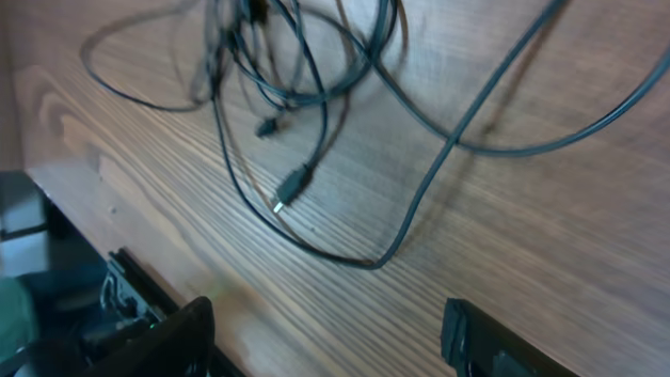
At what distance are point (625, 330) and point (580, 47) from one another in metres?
0.133

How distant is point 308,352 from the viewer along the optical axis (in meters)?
0.297

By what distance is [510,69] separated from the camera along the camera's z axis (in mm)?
169

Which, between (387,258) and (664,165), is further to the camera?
(387,258)

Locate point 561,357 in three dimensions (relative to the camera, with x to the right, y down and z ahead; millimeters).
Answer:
(120, 89, 181)

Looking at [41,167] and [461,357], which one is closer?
[461,357]

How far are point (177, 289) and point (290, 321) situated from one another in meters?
0.186

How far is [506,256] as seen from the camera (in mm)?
187

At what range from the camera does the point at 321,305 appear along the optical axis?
277mm

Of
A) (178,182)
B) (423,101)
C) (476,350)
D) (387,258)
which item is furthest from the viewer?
(178,182)

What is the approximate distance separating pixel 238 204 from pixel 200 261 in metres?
0.104

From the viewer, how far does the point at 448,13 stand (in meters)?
0.180

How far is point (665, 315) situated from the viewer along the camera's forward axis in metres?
0.154

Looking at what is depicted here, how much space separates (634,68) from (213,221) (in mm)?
323

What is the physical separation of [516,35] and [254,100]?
186 millimetres

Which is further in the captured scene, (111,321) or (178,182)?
(111,321)

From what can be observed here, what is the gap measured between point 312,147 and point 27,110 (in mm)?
646

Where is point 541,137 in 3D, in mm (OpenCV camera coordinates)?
(100, -25, 167)

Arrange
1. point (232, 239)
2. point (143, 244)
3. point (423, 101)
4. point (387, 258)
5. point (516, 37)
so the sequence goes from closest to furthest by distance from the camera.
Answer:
point (516, 37) → point (423, 101) → point (387, 258) → point (232, 239) → point (143, 244)

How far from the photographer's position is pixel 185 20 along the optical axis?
30.3cm

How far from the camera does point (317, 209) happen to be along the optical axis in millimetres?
258

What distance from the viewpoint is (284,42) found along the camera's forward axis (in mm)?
245

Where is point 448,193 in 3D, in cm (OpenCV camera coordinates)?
(6.5, 0.3, 19.9)
